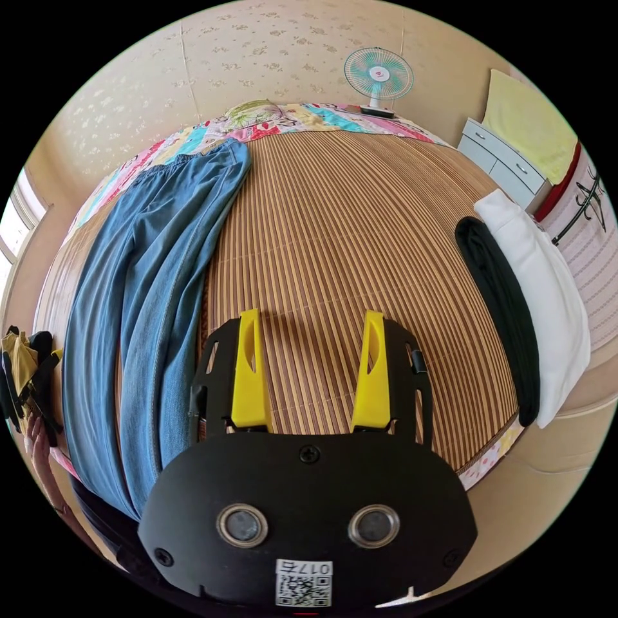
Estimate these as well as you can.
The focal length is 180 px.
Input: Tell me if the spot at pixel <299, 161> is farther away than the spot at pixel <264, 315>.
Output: yes
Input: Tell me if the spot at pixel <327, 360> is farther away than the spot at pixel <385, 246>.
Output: no
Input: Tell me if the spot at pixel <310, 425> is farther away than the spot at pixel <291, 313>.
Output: no
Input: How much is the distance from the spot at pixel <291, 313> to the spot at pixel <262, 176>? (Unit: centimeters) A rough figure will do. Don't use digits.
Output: twenty-seven centimetres
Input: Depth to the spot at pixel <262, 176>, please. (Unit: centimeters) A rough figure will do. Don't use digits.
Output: twenty-six centimetres
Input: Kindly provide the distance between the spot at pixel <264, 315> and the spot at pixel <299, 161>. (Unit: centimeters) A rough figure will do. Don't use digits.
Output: thirty-two centimetres
